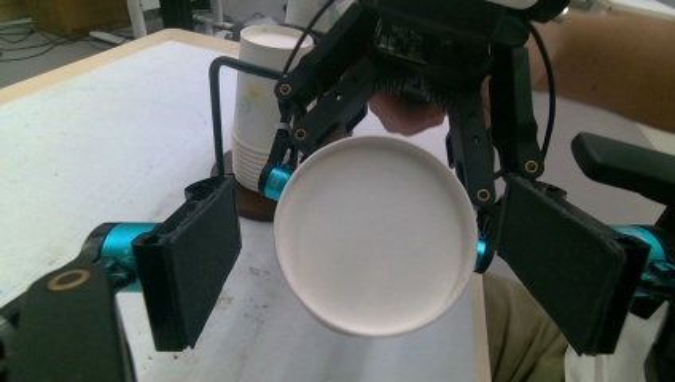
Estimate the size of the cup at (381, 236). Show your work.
True size ≈ 5.2 cm
Edges: (274, 236), (476, 236)
Size in the image = 476 − 274 = 202 px
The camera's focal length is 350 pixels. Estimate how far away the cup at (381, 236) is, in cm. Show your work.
Depth = focal length × true size ÷ size in the image = 350 × 5.2 ÷ 202 = 9.0 cm
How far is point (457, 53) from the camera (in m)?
0.136
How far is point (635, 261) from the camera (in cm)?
6.1
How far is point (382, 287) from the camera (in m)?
0.086
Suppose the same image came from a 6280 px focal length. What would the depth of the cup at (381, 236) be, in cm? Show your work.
Depth = focal length × true size ÷ size in the image = 6280 × 5.2 ÷ 202 = 161.7 cm
